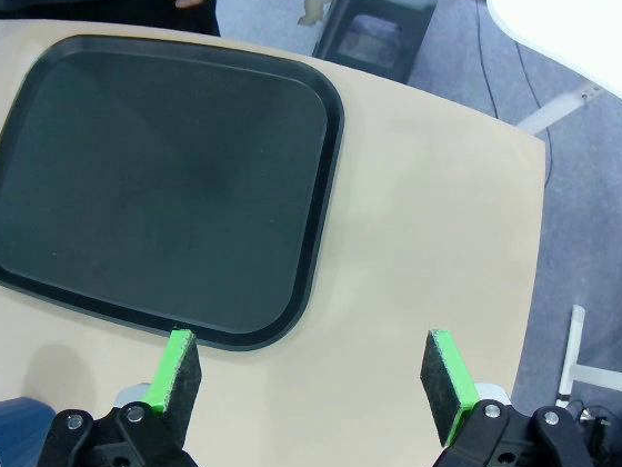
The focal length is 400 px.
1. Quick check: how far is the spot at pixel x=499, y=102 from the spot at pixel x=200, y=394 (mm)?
1485 mm
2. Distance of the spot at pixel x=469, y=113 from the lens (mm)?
393 mm
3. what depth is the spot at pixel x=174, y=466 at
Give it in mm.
76 mm
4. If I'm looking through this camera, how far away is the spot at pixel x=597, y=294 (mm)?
1295 mm
